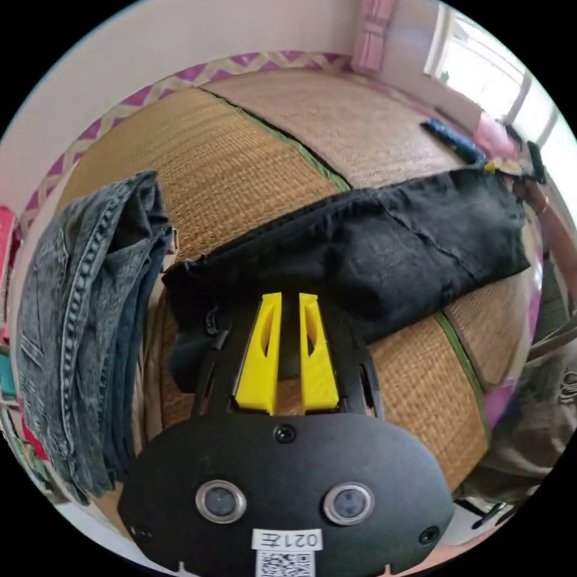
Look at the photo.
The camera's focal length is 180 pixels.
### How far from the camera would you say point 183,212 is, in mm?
approx. 276 mm

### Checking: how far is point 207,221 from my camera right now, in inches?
approx. 10.6 in

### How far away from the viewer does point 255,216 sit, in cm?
approx. 27.1 cm

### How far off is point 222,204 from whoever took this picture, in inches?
approx. 11.0 in

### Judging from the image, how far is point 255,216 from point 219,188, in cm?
approx. 10.4 cm

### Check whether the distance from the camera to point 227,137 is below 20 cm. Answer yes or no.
no

